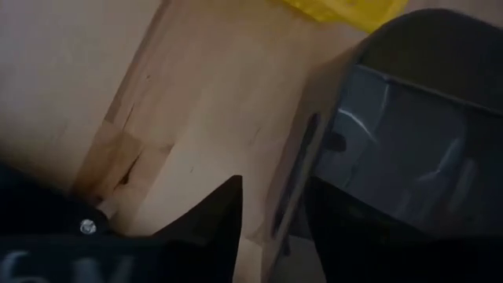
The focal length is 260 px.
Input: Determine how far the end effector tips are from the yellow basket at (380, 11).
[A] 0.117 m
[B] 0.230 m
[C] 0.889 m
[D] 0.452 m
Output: [A]
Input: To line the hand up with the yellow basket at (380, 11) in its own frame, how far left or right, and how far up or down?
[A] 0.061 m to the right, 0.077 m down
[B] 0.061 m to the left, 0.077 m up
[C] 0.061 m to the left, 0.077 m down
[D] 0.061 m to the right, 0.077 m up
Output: [D]
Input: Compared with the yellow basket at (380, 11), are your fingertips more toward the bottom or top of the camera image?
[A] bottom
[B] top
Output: [A]
